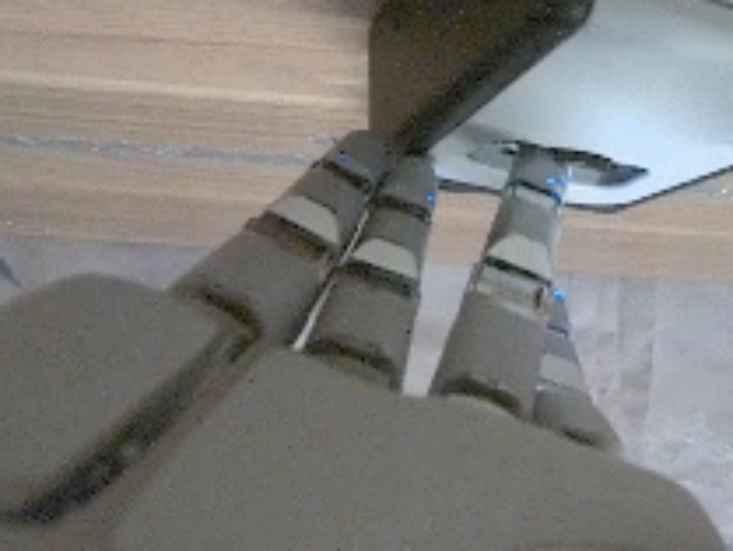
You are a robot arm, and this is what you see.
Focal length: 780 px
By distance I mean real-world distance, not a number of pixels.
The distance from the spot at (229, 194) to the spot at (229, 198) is 0.009 meters.
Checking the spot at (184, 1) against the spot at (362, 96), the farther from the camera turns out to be the spot at (362, 96).
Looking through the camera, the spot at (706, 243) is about 0.461 meters away.
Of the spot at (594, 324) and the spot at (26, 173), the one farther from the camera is the spot at (594, 324).
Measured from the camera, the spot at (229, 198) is 0.468 meters away.
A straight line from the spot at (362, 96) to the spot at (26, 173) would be 0.246 meters long.
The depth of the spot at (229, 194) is 0.459 meters.
